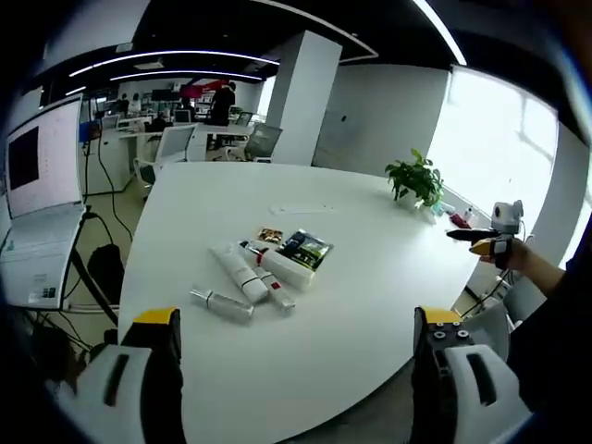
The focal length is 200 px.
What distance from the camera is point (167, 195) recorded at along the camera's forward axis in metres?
0.593

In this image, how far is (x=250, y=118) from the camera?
344.0cm

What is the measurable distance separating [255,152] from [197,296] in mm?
2150

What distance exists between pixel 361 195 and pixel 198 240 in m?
0.866

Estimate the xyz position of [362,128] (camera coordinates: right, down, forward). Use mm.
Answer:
(1075, -1618, 2973)

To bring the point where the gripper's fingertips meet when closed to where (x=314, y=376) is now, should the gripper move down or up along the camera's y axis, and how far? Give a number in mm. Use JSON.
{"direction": "down", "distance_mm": 198}

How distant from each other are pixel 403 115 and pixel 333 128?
153.5cm

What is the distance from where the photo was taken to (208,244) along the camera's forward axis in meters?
0.449

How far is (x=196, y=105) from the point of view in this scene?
363.8cm

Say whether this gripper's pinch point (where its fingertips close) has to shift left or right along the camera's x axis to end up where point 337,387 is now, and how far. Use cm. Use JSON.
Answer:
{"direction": "right", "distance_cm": 6.3}

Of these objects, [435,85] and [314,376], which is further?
[435,85]

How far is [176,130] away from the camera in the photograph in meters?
1.264

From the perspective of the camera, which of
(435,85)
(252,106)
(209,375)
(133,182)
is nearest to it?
(209,375)

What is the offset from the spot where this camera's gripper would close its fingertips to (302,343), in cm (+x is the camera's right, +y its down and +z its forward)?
(0.8, 16.2, 16.9)

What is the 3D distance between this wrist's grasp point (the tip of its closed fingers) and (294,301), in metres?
0.271

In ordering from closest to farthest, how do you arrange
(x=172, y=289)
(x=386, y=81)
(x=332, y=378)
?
1. (x=332, y=378)
2. (x=172, y=289)
3. (x=386, y=81)

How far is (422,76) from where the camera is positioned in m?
1.834

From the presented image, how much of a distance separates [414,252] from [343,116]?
338.6 centimetres

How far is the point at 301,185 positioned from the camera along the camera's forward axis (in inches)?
37.45

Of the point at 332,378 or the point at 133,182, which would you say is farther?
the point at 133,182

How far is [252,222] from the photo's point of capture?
1.899 ft

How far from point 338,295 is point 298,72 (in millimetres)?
3003

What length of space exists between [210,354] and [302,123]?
122.58 inches

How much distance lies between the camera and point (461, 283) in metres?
0.532

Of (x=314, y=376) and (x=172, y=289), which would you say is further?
(x=172, y=289)

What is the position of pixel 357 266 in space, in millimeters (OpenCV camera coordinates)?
(158, 123, 509)

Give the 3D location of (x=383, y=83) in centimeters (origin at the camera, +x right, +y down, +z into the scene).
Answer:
(139.5, -230.6, 243.3)
